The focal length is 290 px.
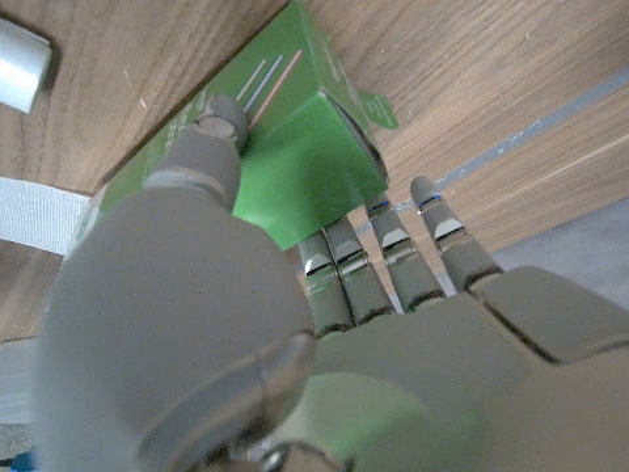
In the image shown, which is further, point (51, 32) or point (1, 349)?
point (1, 349)

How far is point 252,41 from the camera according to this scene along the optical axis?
15.1 centimetres

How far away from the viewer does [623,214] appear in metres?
0.374

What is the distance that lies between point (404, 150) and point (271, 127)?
0.577 feet

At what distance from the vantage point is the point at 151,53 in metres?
0.169

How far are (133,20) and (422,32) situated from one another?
15.5cm

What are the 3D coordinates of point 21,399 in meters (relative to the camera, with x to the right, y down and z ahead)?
(-0.424, 0.220, 0.460)

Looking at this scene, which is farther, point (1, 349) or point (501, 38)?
point (1, 349)

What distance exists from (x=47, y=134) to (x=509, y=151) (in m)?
0.364

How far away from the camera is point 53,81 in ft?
0.583

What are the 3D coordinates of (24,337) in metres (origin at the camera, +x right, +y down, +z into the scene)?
(-0.456, 0.149, 0.501)

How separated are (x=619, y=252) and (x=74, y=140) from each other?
600mm

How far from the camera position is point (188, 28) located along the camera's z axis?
6.33 inches

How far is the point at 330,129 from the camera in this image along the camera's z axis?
104 mm

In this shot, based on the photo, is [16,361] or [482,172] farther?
[16,361]

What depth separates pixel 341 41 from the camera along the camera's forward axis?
17.2 centimetres

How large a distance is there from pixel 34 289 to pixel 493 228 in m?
0.591

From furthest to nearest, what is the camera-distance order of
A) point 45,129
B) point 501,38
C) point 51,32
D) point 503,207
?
point 503,207 → point 45,129 → point 501,38 → point 51,32

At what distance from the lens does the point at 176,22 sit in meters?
0.158

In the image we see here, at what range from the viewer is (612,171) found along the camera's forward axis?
1.043 ft

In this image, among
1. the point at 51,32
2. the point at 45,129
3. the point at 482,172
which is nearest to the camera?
the point at 51,32

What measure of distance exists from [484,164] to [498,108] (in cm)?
6.7

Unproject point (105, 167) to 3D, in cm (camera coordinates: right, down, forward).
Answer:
(-15.3, -4.6, 23.2)
